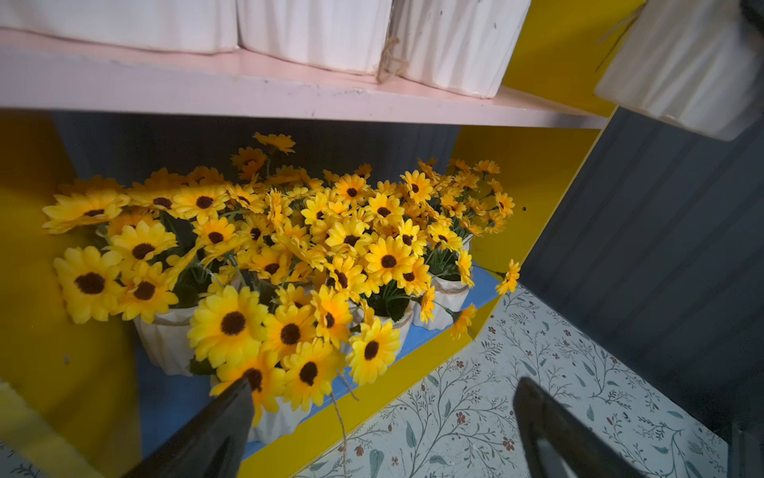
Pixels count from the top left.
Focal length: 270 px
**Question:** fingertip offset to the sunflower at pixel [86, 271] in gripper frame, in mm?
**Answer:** The move is 161 millimeters to the left, 8 millimeters up and 60 millimeters forward.

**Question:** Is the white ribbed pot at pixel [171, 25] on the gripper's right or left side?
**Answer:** For the white ribbed pot at pixel [171, 25], it's left.

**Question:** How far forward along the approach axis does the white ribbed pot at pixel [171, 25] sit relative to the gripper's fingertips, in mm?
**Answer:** Roughly 43 millimeters.

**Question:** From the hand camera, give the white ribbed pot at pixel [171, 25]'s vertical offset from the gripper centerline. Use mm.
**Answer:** 106 millimeters up relative to the gripper axis.

